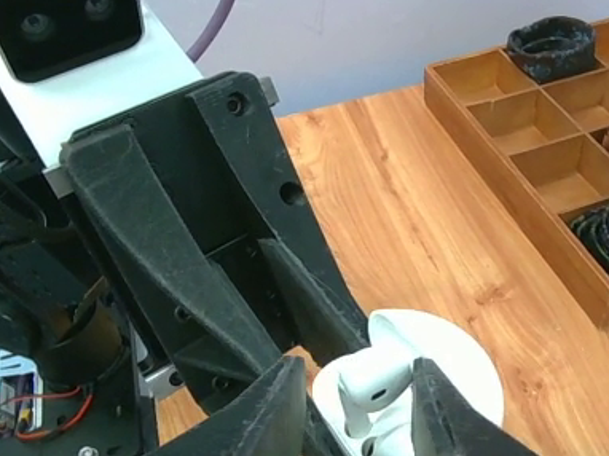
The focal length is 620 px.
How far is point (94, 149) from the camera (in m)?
0.175
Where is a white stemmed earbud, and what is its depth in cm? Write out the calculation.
Pixel: (377, 377)
Endpoints: (344, 410), (395, 349)
Span in pixels = sqrt((395 - 344)^2 + (410 - 349)^2) = 80 px
Actual span: about 1.9 cm
Depth = focal length * actual span / span in pixels = 620 * 1.9 / 80 = 14.7 cm
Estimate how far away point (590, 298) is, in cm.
49.1
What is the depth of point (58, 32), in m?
0.175
